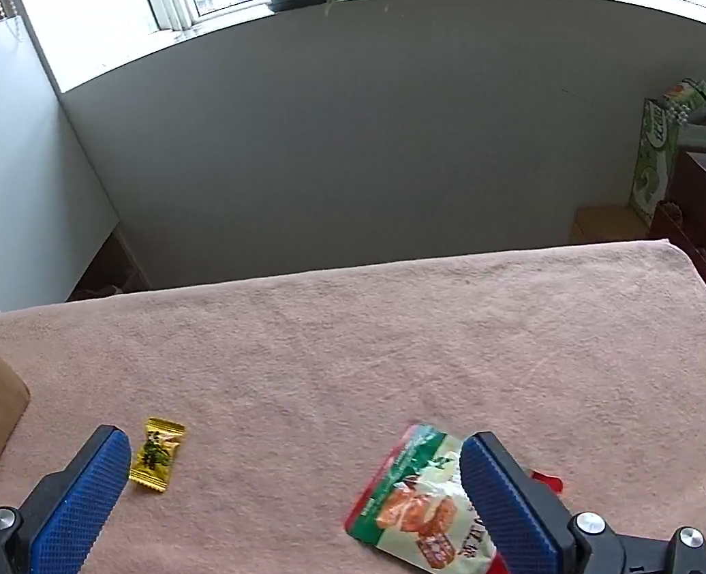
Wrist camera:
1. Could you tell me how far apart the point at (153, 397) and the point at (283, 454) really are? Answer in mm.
115 mm.
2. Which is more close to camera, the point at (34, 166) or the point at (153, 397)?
The point at (153, 397).
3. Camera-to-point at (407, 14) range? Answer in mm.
554 mm.
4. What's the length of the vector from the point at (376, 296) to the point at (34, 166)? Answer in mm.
642 mm.
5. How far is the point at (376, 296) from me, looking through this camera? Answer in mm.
318 mm.
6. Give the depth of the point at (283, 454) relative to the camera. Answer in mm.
232 mm.
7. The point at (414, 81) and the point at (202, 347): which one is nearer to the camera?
The point at (202, 347).
